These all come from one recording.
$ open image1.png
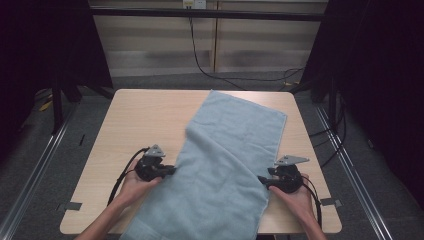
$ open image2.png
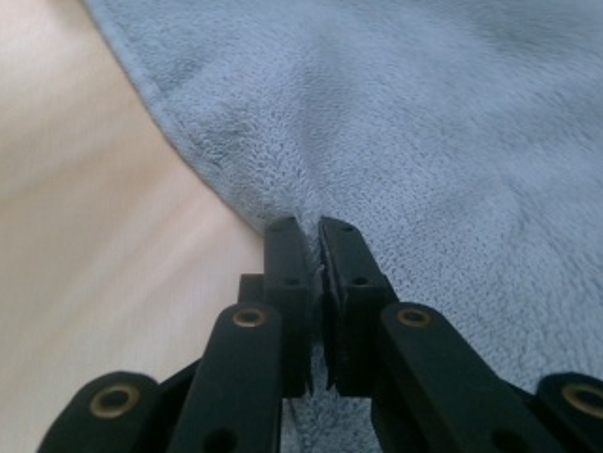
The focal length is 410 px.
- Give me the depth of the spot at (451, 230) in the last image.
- About 11.7 cm
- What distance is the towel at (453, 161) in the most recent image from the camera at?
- About 13.5 cm
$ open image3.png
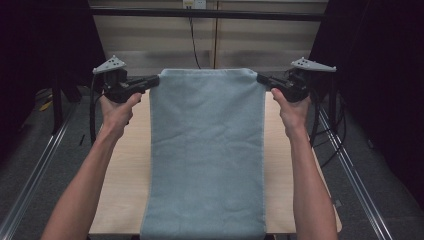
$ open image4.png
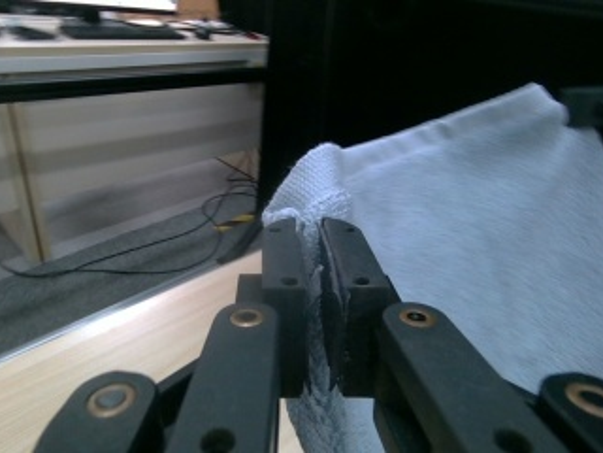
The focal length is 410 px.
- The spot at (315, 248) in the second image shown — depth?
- About 10.3 cm
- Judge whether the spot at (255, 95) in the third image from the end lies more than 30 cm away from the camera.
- No
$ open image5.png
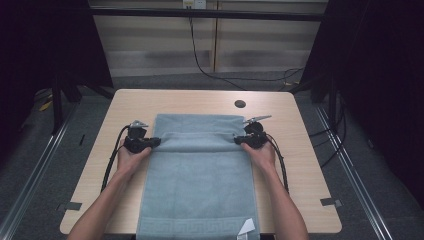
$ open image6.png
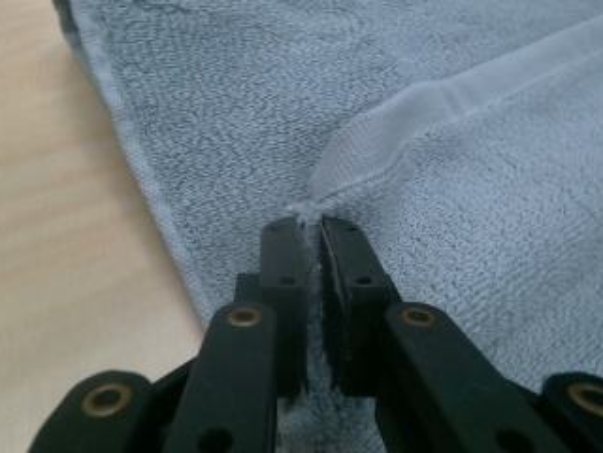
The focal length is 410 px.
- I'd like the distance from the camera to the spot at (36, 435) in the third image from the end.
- About 32.4 cm
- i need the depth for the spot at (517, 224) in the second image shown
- About 12.4 cm
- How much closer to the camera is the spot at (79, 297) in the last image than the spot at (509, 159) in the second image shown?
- 3.8 cm
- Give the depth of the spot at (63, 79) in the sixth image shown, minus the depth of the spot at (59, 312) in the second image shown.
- 3.6 cm
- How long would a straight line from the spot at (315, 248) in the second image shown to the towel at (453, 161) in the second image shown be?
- About 6.2 cm
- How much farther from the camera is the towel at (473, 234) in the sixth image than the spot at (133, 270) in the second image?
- 2.7 cm
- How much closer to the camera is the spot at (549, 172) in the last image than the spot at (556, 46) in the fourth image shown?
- 56.3 cm
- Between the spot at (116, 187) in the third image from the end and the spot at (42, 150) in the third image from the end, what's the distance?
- About 71.5 cm
